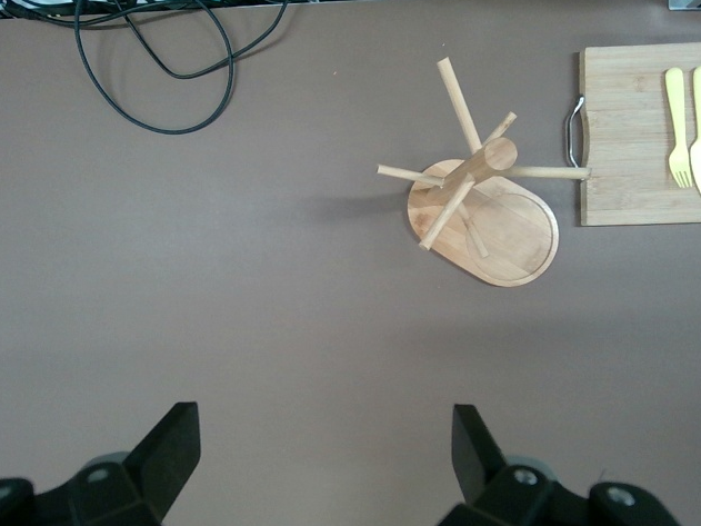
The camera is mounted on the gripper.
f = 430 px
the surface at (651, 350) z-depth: 60 cm
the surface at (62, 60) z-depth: 61 cm
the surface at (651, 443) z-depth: 61 cm
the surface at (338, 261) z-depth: 61 cm
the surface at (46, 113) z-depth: 61 cm
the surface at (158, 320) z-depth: 62 cm
